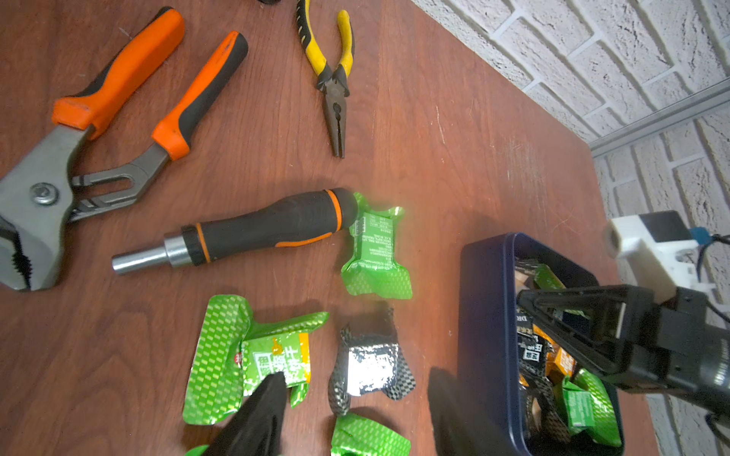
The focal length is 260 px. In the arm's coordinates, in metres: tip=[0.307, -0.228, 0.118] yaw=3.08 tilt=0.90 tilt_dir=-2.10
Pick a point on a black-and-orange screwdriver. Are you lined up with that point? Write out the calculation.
Black-and-orange screwdriver: pixel (308, 216)
Going straight down, the gripper lands at: (294, 355)
Gap right in the image ≈ -0.001 m
Gap up in the image ≈ 0.085 m
Image right, in the arm's axes = (cos(yaw), sin(yaw)) = (cos(3.08), sin(3.08)) = (-0.998, 0.062)
Image up, in the arm's axes = (-sin(yaw), cos(yaw)) = (-0.062, -0.998)
Move = gap right × image right + gap up × image up = -0.001 × (-0.998, 0.062) + 0.085 × (-0.062, -0.998) = (-0.004, -0.085) m
Goal = tip + move = (0.307, -0.228) + (-0.004, -0.085) = (0.303, -0.313) m
Distance to move = √((-0.004)² + (-0.085)²) = 0.085 m
Lined up (within 0.02 m)? 0.085 ≥ 0.02, so no
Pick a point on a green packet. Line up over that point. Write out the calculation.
Green packet: pixel (373, 273)
Going straight down, the gripper lands at: (294, 355)
Gap right in the image ≈ 0.063 m
Gap up in the image ≈ 0.055 m
Image right, in the arm's axes = (cos(yaw), sin(yaw)) = (cos(3.08), sin(3.08)) = (-0.998, 0.062)
Image up, in the arm's axes = (-sin(yaw), cos(yaw)) = (-0.062, -0.998)
Move = gap right × image right + gap up × image up = 0.063 × (-0.998, 0.062) + 0.055 × (-0.062, -0.998) = (-0.066, -0.051) m
Goal = tip + move = (0.307, -0.228) + (-0.066, -0.051) = (0.241, -0.279) m
Distance to move = √((-0.066)² + (-0.051)²) = 0.083 m
Lined up before moving (within 0.02 m)? 0.083 ≥ 0.02, so no
